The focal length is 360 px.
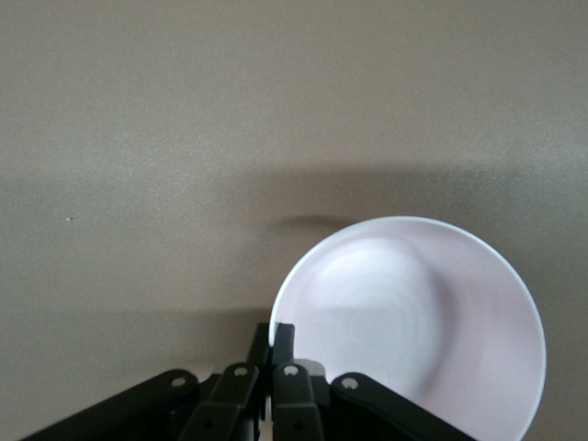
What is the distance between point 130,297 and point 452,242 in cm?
15.8

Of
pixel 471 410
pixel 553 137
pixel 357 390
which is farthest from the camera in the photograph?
pixel 553 137

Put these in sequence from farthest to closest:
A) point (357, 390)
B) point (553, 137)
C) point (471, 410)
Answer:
point (553, 137) > point (471, 410) > point (357, 390)

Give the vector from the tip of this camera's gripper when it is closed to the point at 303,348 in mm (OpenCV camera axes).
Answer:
(14, -2, 9)

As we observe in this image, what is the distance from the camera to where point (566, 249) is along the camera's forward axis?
182mm

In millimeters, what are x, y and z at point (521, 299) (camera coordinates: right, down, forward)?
(91, 30, 143)

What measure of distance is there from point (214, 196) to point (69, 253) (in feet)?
0.262

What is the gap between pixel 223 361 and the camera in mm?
186

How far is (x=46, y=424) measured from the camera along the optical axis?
188 millimetres

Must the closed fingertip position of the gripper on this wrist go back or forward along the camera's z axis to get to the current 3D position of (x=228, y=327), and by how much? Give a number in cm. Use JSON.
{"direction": "forward", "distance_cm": 2.0}

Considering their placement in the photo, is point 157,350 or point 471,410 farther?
point 157,350

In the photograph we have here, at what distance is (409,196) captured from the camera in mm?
179

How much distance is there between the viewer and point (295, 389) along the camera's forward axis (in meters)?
0.108

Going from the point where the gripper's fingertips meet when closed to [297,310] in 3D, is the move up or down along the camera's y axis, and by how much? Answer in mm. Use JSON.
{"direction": "up", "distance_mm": 21}

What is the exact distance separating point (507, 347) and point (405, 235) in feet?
0.208

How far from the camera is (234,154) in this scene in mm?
176

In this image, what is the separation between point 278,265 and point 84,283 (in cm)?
10.0

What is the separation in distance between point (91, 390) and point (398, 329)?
163 millimetres

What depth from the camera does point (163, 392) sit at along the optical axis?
4.13 inches

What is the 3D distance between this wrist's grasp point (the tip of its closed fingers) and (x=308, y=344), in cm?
1.9

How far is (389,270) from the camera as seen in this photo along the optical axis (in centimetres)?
17.0

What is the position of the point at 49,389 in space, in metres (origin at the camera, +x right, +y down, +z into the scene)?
(-0.130, 0.087, 0.186)

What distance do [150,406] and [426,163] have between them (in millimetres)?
155

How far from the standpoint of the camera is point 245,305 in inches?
7.20

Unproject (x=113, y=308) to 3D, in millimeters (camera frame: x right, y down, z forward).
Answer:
(-94, 43, 182)

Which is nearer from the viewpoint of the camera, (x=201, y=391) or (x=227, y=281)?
(x=201, y=391)

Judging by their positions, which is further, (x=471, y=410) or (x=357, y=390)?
(x=471, y=410)
